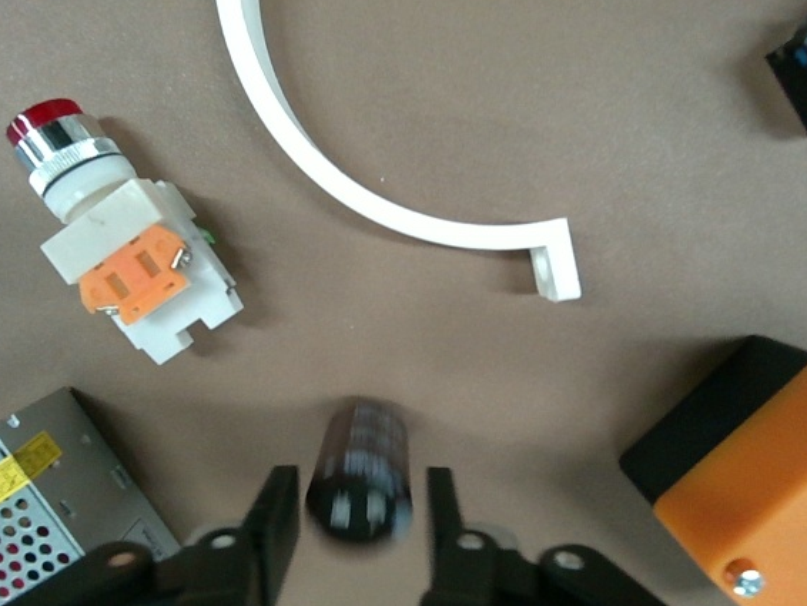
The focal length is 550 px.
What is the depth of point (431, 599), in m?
0.092
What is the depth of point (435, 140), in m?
0.183
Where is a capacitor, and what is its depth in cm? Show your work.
Pixel: (358, 464)
Endpoints: (314, 471), (408, 471)
Size in the image = 408 − 314 = 94 px
Actual size ≈ 2.7 cm
Depth = focal length × actual size ÷ size in the image = 550 × 2.7 ÷ 94 = 15.8 cm
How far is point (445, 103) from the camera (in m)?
0.181
